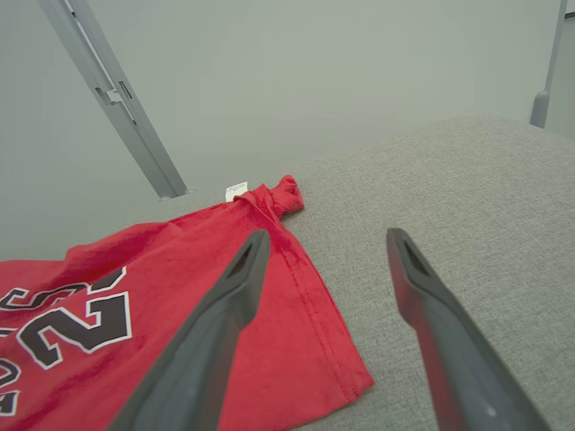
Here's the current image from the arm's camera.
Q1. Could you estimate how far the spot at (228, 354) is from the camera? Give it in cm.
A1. 7.4 cm

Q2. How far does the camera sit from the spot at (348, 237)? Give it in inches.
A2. 9.9 in

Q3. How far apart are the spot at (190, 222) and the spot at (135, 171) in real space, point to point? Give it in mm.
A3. 476 mm

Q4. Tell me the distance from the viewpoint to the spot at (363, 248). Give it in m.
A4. 0.237 m

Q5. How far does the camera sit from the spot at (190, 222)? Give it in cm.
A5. 32.6 cm

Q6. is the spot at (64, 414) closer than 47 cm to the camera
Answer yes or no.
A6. yes

